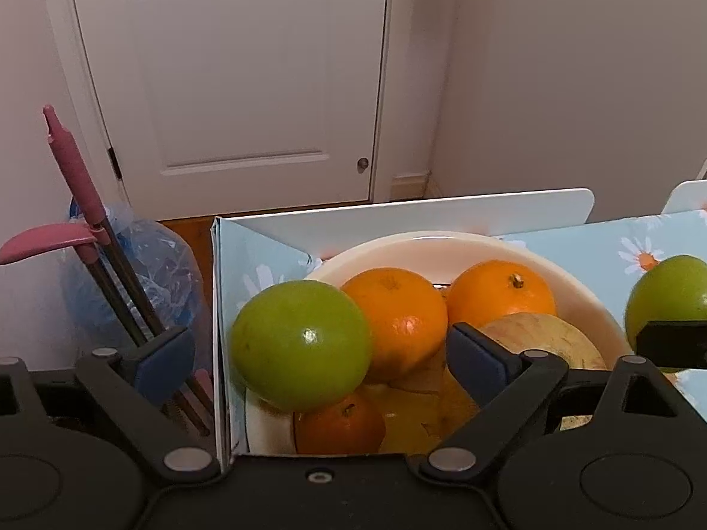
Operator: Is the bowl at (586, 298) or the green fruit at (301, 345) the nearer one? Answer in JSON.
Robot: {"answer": "green fruit"}
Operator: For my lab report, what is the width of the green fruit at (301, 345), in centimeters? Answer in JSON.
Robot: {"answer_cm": 5.4}
